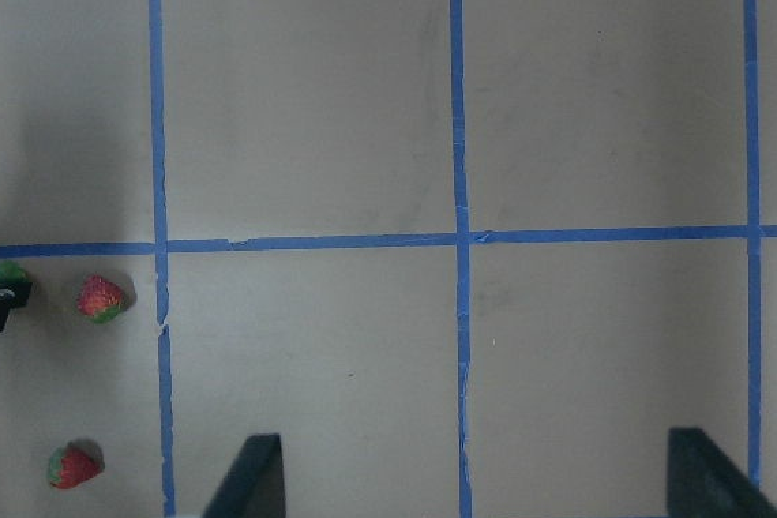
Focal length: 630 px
Teleop here, how wide is the strawberry at (101,297) so I can set the jaws in centimetres?
3.2

What is the distance between the camera and the strawberry at (101,297) in centimetres?
48.5

